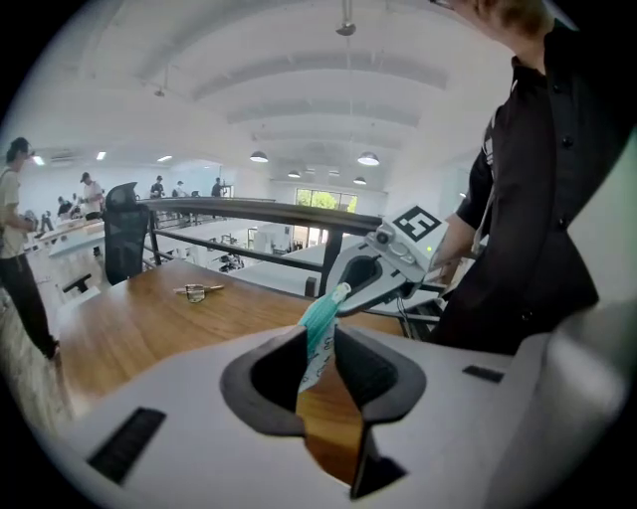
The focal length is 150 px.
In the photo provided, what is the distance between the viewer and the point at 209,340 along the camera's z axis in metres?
0.266

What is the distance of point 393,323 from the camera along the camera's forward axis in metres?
0.402

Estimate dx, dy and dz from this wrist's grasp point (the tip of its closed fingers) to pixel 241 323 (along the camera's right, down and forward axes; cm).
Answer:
(-20.5, 13.2, 22.7)

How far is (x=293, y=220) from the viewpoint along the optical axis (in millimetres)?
546

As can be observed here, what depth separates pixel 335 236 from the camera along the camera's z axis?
1.777 ft

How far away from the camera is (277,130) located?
12.362 ft

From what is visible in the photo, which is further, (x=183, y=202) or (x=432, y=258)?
(x=183, y=202)

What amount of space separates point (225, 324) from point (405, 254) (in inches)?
16.53

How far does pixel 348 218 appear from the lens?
50.6 cm

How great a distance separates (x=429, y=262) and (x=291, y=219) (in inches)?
18.67

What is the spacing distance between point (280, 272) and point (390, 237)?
2.356 meters

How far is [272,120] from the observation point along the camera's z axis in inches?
131.53

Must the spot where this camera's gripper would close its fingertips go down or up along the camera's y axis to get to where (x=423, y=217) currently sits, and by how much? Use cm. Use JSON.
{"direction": "up", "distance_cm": 10.3}

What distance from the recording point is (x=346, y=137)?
12.481ft

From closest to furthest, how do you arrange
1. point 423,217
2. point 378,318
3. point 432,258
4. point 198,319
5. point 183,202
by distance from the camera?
point 432,258, point 423,217, point 198,319, point 378,318, point 183,202

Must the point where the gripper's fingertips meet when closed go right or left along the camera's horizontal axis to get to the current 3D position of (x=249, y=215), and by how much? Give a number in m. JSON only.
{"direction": "left", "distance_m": 0.293}

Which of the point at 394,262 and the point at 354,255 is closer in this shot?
the point at 394,262

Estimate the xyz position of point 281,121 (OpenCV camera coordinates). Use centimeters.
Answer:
(-106.2, -370.5, 339.6)

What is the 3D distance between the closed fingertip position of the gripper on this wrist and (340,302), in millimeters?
59

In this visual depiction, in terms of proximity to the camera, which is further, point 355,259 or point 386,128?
point 386,128

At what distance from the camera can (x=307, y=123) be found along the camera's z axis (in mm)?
3443

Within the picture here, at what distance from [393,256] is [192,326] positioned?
463 mm

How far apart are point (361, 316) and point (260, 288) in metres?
0.353

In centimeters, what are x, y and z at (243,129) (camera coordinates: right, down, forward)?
(-236.5, -385.0, 363.5)

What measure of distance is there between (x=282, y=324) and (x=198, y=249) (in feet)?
15.380

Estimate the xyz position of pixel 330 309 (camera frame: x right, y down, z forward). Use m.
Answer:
(0.013, 0.062, 0.151)

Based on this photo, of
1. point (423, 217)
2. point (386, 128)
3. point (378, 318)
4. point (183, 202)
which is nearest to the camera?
point (423, 217)
